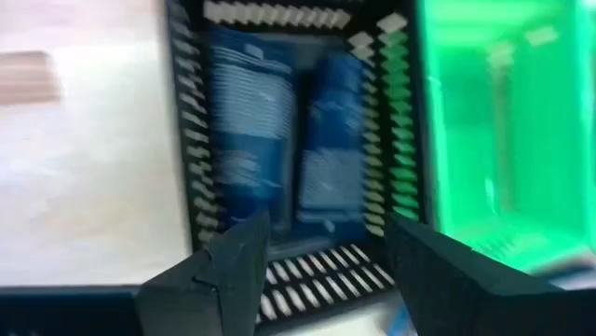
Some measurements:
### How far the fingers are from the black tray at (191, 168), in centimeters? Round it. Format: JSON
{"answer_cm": 5}

